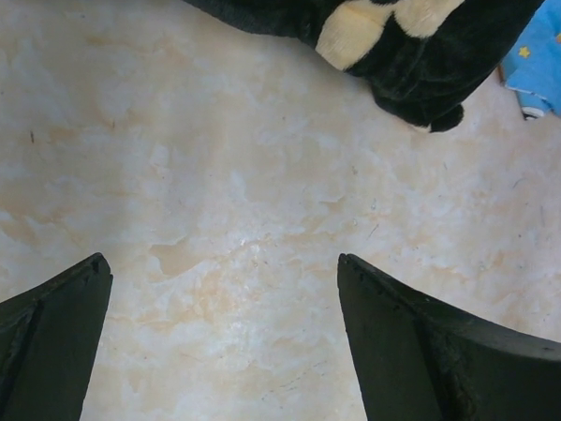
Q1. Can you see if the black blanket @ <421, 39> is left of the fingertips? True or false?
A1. false

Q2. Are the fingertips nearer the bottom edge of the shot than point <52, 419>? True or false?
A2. False.

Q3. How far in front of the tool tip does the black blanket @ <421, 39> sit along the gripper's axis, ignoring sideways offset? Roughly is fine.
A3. 18cm or so.

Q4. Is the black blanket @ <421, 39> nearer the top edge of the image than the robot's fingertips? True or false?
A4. True.

